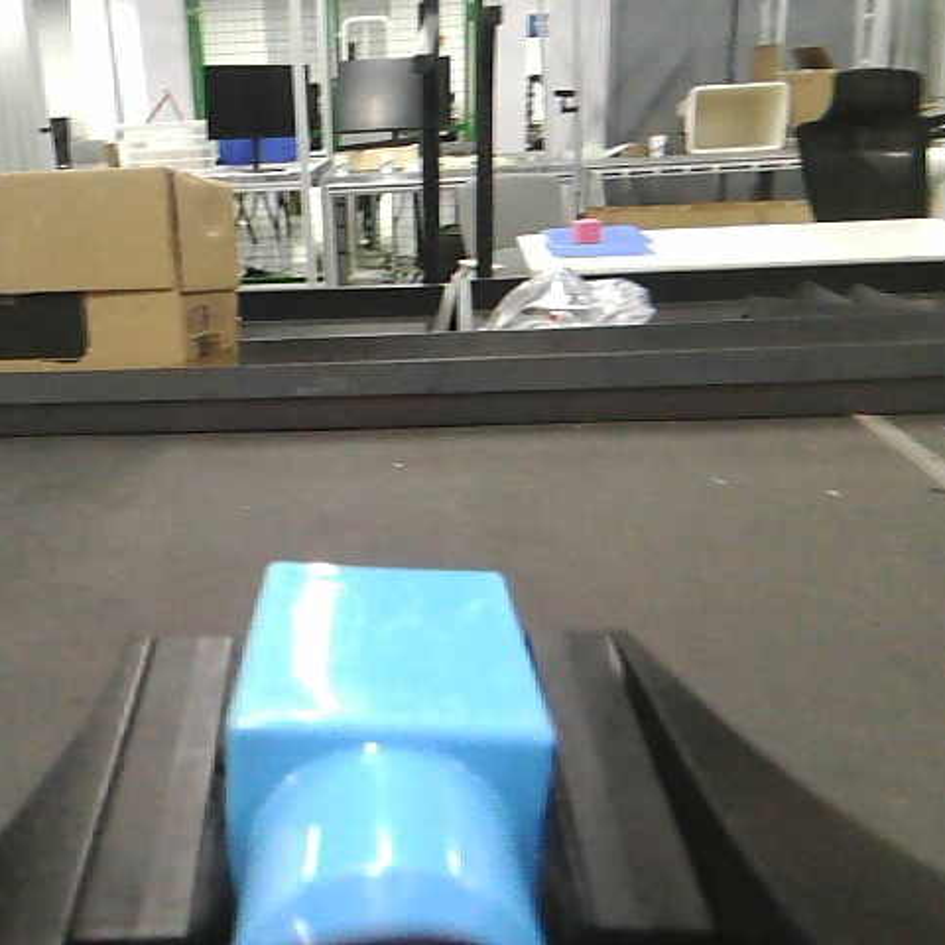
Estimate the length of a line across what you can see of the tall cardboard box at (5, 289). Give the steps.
True size ≈ 20.6 cm
Edge pixels: (1, 175), (9, 370)
Size in the image = sqrt((9 - 1)^2 + (370 - 175)^2) = 195 px
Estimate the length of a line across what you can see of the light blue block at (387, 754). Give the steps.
True size ≈ 2.8 cm
Edge pixels: (227, 754), (554, 754)
Size in the image = 554 - 227 = 327 px
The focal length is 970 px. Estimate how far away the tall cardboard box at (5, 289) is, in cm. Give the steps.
Distance from the camera = focal length * true size / size in the image = 970 * 20.6 / 195 = 102.5 cm
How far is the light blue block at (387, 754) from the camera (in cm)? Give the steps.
Distance from the camera = focal length * true size / size in the image = 970 * 2.8 / 327 = 8.3 cm
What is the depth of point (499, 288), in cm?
182.7
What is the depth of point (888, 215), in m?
2.564
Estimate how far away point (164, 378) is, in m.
1.035
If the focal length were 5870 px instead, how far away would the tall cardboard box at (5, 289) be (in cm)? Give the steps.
Distance from the camera = focal length * true size / size in the image = 5870 * 20.6 / 195 = 620.1 cm
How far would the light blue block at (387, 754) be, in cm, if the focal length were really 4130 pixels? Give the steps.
Distance from the camera = focal length * true size / size in the image = 4130 * 2.8 / 327 = 35.4 cm
